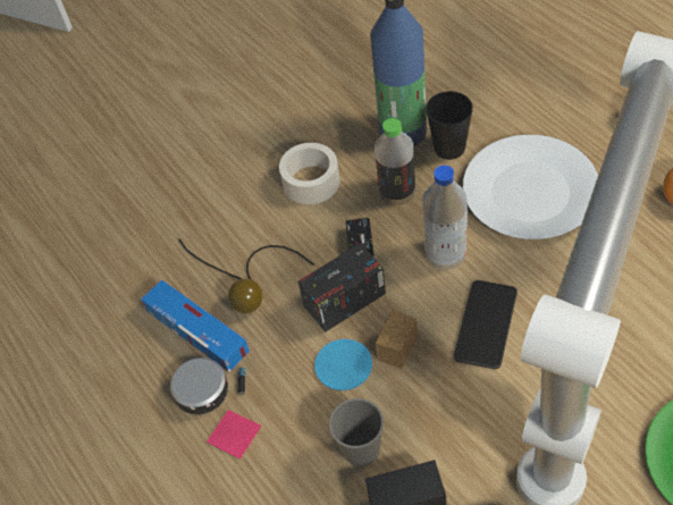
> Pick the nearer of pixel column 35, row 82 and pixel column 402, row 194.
Pixel column 402, row 194.
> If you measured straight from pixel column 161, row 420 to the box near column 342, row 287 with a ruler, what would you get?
Roughly 0.34 m.
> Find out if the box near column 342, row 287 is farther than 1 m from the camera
Yep.
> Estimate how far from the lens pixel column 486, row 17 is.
Roughly 1.96 m.
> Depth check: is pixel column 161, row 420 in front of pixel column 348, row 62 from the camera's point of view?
Yep.
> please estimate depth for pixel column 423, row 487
Roughly 1.31 m.
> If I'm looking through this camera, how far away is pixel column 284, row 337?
Roughly 1.56 m.
